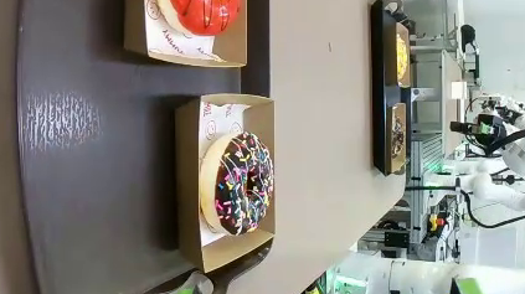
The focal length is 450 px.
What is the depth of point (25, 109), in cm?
23.0
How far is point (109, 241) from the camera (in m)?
0.297
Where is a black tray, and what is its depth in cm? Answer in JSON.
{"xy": [96, 103], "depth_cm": 28.5}
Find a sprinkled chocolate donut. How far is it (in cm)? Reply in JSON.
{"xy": [236, 173], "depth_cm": 38.4}
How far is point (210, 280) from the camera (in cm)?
39.2
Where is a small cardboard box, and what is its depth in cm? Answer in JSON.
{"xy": [145, 24], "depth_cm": 29.3}
